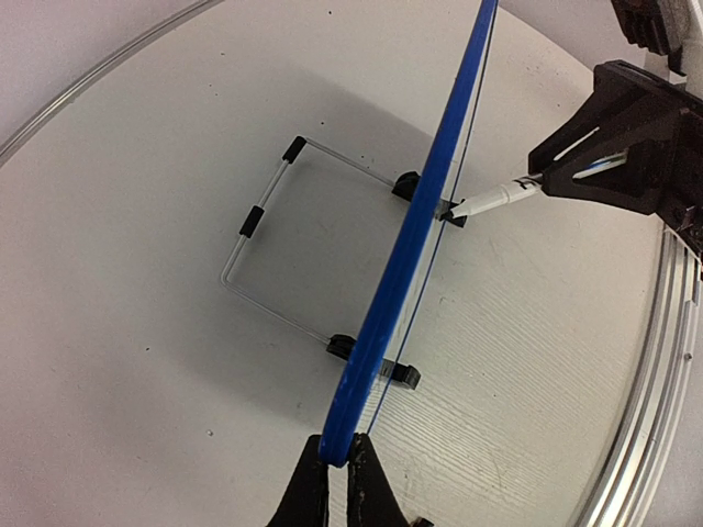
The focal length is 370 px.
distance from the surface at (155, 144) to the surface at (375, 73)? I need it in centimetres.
26 centimetres

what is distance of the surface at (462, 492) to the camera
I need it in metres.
0.26 metres

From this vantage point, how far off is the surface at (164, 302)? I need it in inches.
11 inches

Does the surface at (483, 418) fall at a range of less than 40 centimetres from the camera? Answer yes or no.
yes

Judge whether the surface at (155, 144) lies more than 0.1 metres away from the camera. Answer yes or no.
yes

